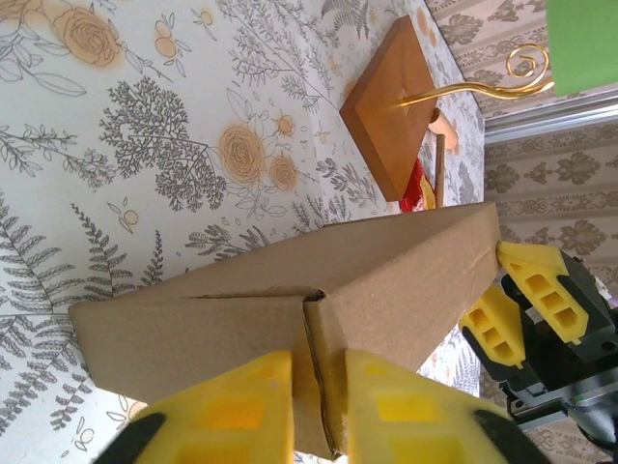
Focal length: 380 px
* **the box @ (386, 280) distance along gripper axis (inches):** 1
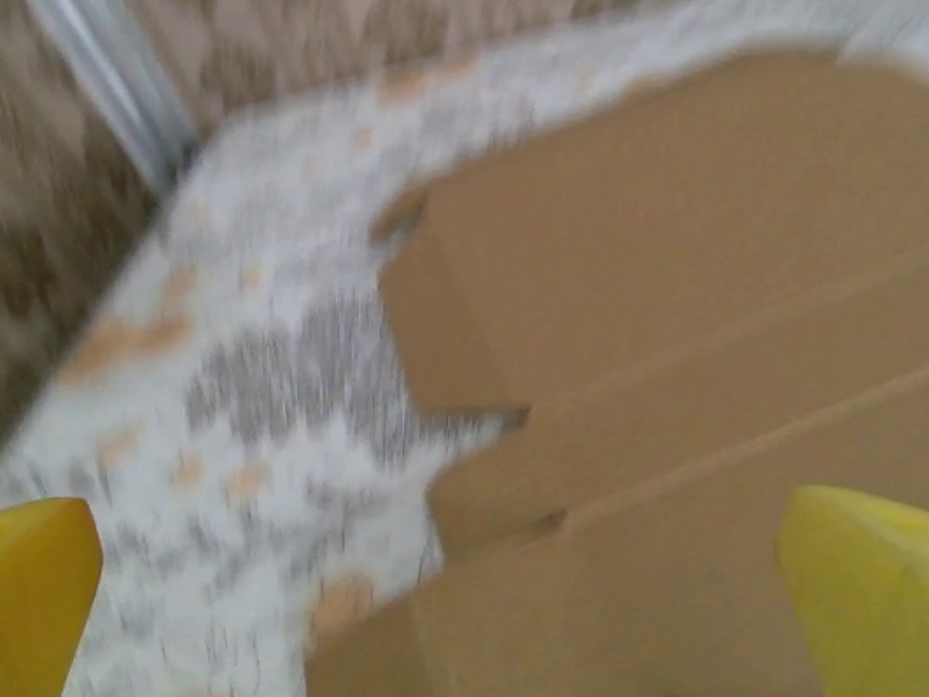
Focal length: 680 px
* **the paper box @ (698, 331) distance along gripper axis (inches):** 5
